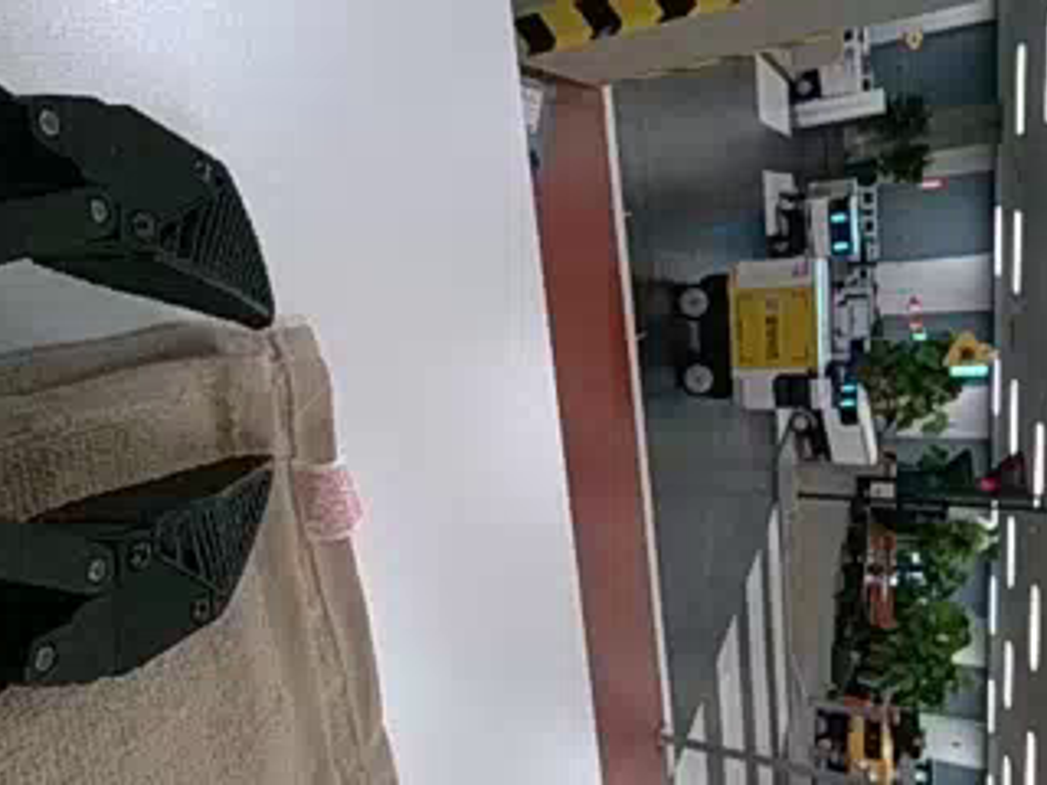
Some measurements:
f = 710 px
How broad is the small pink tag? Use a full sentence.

From the image, the width of the small pink tag is estimated at 1.7 cm.

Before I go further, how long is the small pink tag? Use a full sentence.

Physically, the small pink tag is about 2.5 cm in length.

